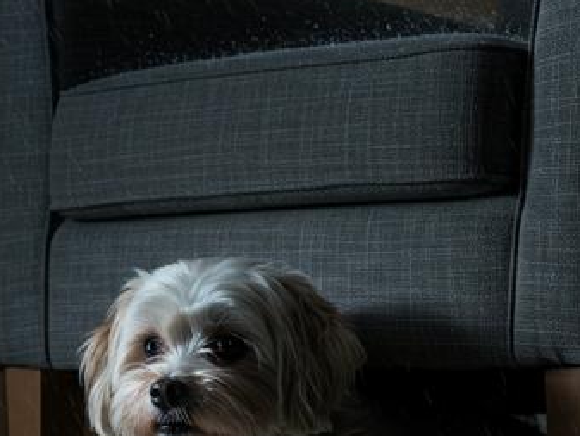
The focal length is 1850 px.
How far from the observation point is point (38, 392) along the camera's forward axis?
2105 mm

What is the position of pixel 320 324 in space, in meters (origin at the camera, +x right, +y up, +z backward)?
(0.03, -0.10, -1.76)

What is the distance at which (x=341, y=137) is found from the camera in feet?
5.87

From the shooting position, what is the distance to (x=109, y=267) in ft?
6.52

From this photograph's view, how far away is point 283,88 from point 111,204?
255 mm

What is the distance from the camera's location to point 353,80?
179cm

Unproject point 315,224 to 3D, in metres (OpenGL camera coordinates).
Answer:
(0.03, -0.01, -1.85)

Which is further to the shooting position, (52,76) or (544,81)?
(52,76)

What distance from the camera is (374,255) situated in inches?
70.6

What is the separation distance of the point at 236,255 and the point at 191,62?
217 mm

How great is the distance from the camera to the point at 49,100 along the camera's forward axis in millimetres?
2075

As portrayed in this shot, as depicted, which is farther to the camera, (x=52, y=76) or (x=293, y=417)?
(x=52, y=76)

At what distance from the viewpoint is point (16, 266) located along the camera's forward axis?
2.11 m

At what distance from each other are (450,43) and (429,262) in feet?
0.67

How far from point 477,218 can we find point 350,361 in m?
0.18

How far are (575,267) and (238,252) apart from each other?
408 mm

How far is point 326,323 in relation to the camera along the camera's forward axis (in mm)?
1762

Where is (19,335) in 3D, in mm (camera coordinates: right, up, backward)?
(-308, -133, -2098)

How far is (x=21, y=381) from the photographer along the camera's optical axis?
2135 mm

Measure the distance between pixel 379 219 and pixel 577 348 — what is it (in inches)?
10.1

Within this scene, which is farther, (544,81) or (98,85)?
(98,85)
